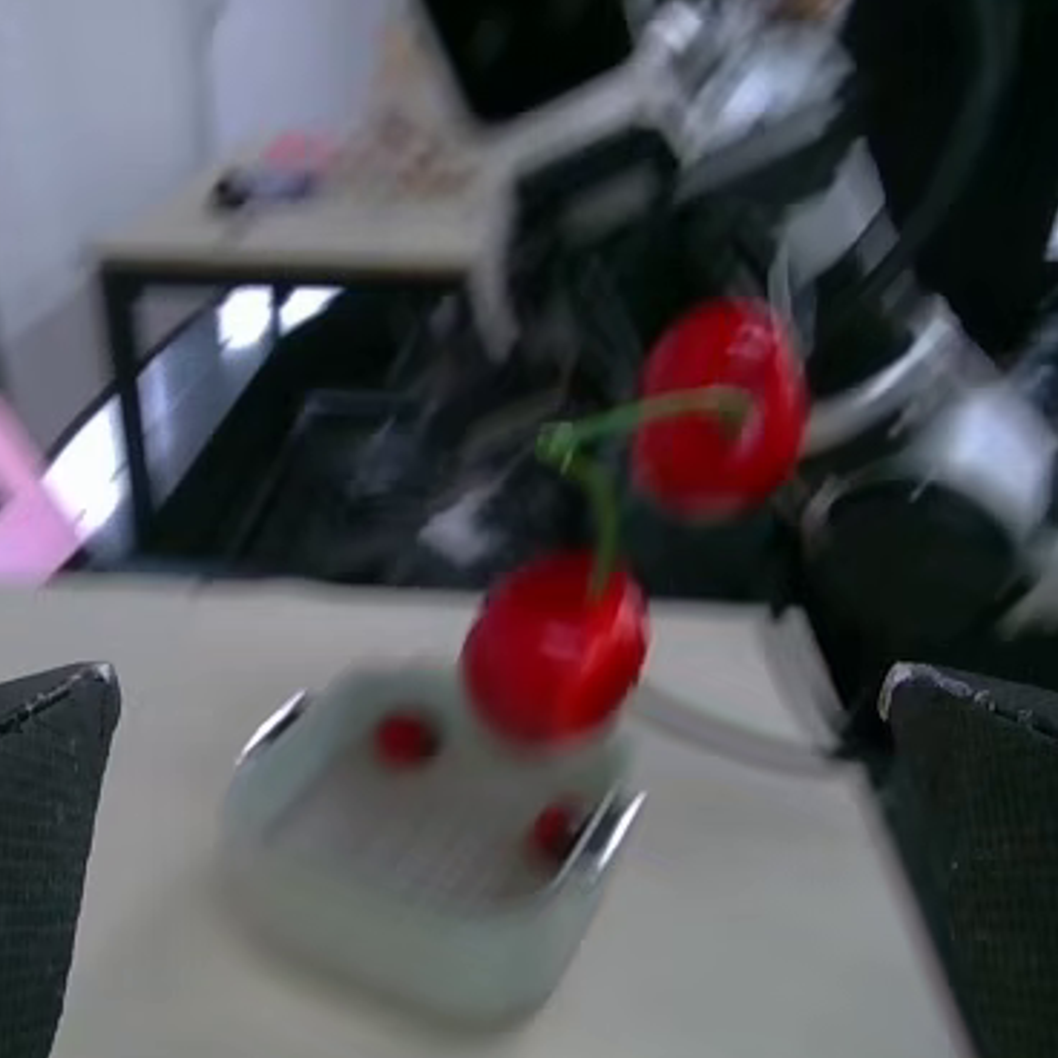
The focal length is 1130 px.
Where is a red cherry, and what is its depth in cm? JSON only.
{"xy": [700, 467], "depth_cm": 17.8}
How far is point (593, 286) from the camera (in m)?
0.237
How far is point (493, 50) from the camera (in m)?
0.235
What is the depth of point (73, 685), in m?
0.090
